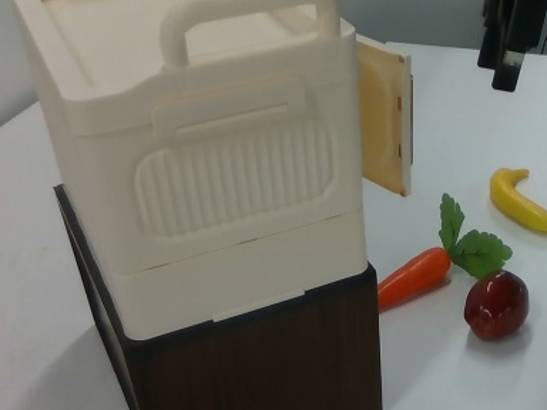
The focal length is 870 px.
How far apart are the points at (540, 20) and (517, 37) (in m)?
0.024
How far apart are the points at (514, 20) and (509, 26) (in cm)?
2.5
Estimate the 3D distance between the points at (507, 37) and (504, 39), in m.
0.015
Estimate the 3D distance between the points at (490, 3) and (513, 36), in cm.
10.0
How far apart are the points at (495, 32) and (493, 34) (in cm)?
0.3
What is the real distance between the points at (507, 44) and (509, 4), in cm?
4.2
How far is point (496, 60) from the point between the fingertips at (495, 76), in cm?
4.4
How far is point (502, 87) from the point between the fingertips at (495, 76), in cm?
4.8
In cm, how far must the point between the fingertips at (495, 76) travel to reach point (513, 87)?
4.9
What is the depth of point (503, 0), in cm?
78.3
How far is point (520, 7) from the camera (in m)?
0.747
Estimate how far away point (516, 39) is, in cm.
75.7
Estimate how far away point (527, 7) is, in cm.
74.8
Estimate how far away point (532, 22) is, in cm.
78.1
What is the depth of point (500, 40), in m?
0.871
